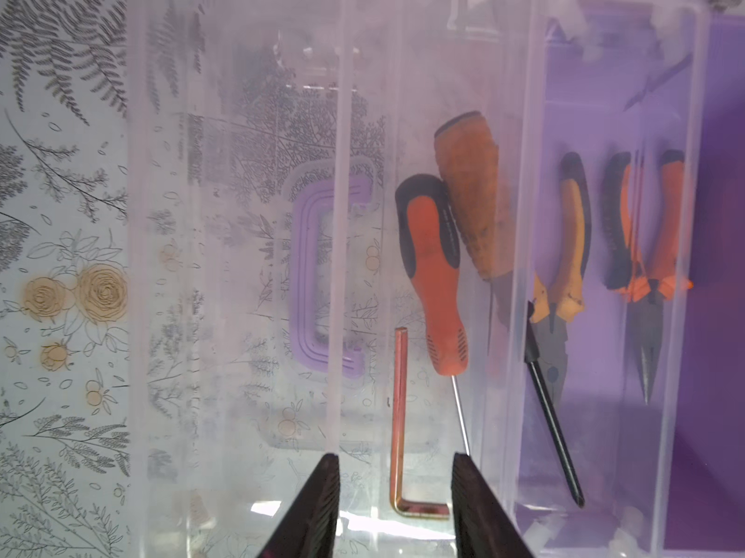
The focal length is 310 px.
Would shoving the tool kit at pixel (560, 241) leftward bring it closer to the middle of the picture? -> yes
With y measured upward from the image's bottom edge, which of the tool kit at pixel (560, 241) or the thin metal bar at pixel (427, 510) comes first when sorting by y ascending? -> the thin metal bar
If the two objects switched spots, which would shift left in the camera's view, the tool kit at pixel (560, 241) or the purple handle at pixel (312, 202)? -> the tool kit
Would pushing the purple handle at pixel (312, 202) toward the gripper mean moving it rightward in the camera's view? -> yes
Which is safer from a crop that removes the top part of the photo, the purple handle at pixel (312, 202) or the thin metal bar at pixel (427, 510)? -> the thin metal bar
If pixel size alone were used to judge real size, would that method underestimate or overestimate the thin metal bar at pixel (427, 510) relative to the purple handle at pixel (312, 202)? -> overestimate
